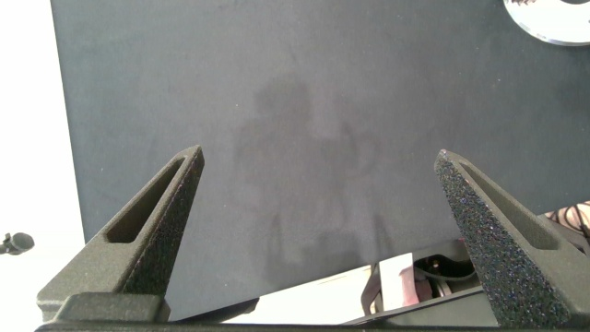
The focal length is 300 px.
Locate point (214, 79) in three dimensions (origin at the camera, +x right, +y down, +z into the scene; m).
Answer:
(-0.096, -0.102, 0.355)

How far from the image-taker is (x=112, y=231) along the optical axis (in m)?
0.079

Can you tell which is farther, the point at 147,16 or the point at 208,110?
the point at 147,16

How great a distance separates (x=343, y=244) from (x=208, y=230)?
146mm

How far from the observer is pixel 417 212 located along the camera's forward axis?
307 millimetres

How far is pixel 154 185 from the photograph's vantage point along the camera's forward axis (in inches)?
3.77

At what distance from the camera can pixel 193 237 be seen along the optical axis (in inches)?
12.86

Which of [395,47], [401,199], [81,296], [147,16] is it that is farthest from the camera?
[147,16]

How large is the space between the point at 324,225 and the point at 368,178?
0.224 ft

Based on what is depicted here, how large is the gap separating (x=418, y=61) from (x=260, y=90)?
181 millimetres

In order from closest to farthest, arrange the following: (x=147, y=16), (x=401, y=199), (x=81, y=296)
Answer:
(x=81, y=296) → (x=401, y=199) → (x=147, y=16)

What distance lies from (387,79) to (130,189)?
0.318 metres

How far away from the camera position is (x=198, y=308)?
313mm

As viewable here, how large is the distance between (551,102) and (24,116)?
61.3cm

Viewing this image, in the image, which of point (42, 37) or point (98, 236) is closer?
point (98, 236)

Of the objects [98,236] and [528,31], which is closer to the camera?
[98,236]

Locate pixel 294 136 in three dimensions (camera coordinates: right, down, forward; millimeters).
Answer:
(0, -32, 334)

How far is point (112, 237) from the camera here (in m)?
0.078

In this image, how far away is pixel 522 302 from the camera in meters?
0.076

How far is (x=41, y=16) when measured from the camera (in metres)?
0.394

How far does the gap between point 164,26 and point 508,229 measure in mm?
415

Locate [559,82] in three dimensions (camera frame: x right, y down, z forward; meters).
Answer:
(0.280, -0.088, 0.314)

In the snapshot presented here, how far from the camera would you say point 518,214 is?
0.089 m
